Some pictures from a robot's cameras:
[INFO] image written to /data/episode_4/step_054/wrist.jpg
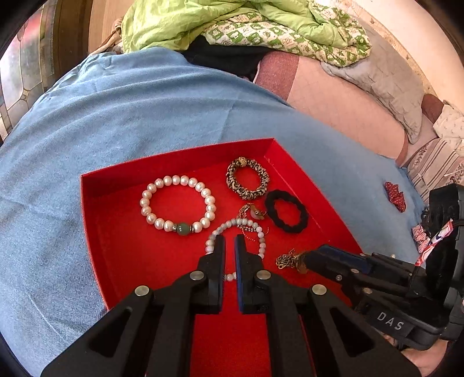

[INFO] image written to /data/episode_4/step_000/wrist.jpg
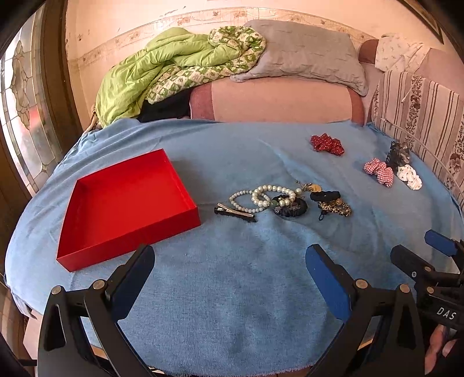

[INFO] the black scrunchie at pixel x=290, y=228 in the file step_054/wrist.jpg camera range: 18 cm
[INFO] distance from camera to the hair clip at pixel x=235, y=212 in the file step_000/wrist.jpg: 26 cm
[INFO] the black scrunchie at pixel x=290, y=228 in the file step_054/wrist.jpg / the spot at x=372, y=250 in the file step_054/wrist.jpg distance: 18 cm
